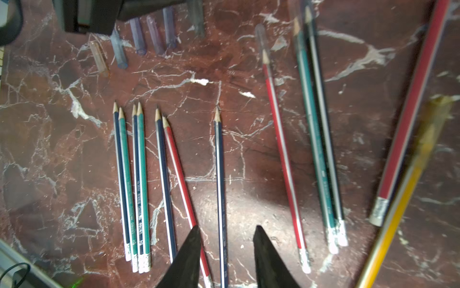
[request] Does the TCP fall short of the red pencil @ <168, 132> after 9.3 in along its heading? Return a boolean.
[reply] false
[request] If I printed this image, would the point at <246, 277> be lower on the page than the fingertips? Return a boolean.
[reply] True.
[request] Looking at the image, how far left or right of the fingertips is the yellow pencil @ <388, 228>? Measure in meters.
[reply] The left/right gap between the gripper fingers and the yellow pencil @ <388, 228> measures 0.117 m right.
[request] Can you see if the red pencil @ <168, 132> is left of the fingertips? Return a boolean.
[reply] true
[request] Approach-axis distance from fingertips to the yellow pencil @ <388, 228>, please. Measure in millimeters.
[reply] Ignoring sideways offset, the yellow pencil @ <388, 228> is ahead of the fingertips along the gripper's pointing direction by 16 mm.
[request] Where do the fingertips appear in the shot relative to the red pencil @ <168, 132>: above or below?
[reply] In the shot, the fingertips are below the red pencil @ <168, 132>.
